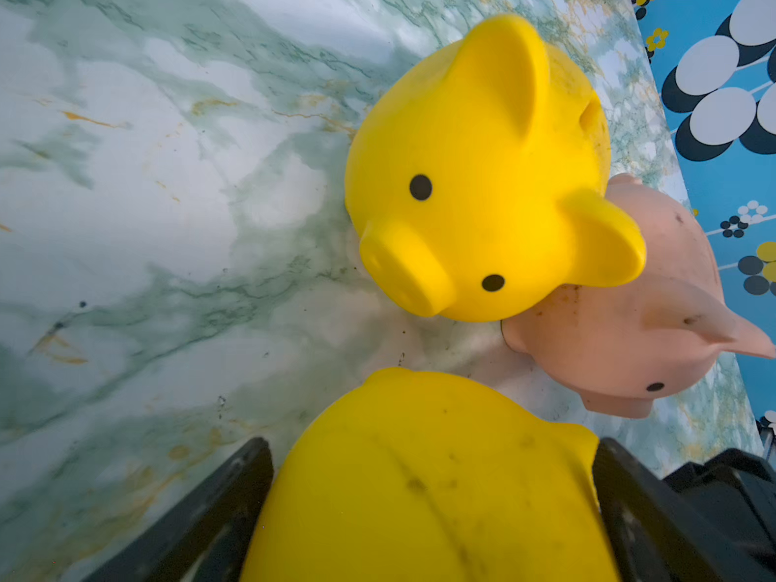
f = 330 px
How long is a straight line from the fingertips to the pink piggy bank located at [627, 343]?
Answer:
Distance is 11.1 cm.
